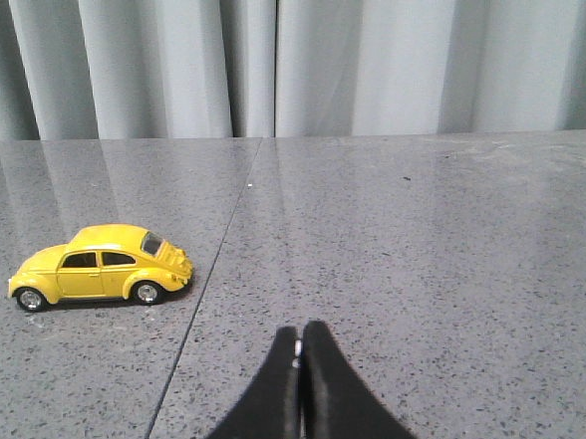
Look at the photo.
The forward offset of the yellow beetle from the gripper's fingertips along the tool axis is 17 cm.
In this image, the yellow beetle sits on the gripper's left.
